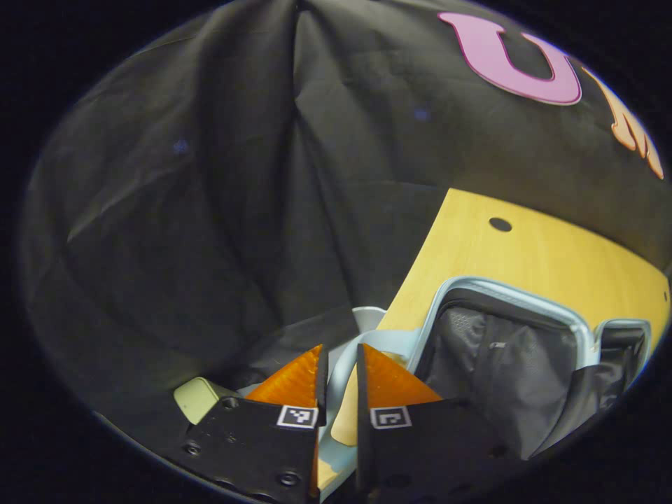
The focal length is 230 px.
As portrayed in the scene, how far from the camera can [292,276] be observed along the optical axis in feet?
2.172

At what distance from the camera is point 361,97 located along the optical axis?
0.380 metres

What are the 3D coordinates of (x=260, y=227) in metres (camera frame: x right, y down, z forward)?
(-0.194, -0.072, 0.544)

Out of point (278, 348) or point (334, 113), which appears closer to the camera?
point (334, 113)

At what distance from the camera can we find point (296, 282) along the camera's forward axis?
0.677 m

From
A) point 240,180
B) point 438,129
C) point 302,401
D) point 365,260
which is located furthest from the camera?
point 365,260

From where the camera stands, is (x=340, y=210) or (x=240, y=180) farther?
(x=340, y=210)

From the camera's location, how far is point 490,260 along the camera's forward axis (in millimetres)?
312

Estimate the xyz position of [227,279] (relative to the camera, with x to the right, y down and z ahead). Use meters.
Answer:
(-0.278, 0.078, 0.519)

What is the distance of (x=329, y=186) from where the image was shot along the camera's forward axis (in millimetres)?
594

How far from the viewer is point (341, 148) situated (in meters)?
0.497

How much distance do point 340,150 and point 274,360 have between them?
0.792m

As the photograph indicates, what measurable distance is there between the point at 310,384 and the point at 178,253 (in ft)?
1.502

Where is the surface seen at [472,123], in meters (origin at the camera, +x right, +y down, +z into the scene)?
(0.264, -0.293, 0.312)

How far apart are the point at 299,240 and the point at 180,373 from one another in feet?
2.065

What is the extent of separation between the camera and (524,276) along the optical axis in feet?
0.882

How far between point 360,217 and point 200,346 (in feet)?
2.076

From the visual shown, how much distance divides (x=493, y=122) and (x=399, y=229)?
413 mm

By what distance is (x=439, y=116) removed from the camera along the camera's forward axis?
33.9 centimetres

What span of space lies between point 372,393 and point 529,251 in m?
0.427

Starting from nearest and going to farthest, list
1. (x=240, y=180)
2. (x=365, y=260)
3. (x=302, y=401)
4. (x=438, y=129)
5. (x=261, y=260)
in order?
(x=302, y=401), (x=438, y=129), (x=240, y=180), (x=261, y=260), (x=365, y=260)

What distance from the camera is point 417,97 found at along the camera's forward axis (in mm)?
328

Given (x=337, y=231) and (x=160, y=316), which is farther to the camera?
(x=337, y=231)
